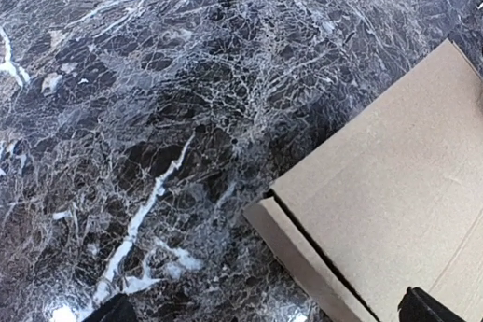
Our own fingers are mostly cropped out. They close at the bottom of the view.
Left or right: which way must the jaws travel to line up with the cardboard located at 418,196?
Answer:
right
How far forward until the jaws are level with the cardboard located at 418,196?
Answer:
~57 mm
